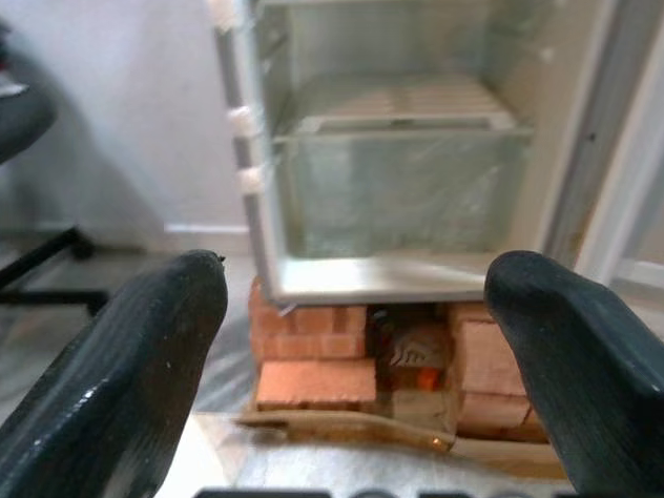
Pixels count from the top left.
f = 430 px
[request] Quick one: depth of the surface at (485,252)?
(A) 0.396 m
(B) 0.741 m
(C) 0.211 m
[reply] B
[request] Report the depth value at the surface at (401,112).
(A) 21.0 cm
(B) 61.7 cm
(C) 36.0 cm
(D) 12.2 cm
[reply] B
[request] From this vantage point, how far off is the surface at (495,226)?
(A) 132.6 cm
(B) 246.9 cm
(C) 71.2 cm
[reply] C
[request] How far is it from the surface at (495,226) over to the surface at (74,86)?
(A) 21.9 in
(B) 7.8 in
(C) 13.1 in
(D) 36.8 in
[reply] D
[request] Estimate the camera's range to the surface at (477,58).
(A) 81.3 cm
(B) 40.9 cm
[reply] A
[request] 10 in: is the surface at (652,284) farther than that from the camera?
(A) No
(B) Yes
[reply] B
